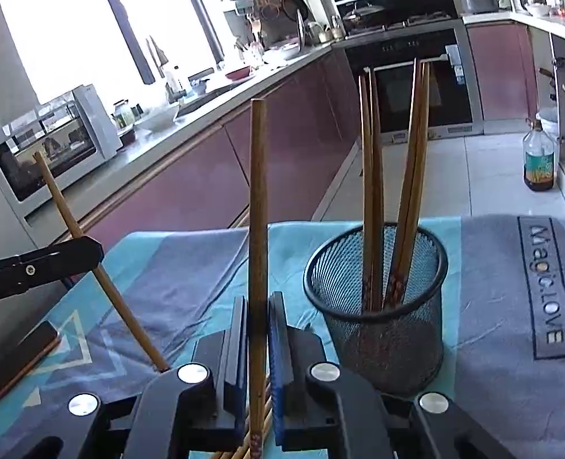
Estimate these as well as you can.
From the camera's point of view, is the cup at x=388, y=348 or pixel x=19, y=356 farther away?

pixel x=19, y=356

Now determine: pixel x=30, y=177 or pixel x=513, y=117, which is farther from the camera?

pixel x=513, y=117

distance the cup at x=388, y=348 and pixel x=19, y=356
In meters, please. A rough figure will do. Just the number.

0.49

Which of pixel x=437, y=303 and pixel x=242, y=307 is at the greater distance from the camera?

pixel x=437, y=303

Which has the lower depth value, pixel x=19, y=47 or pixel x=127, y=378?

pixel x=127, y=378

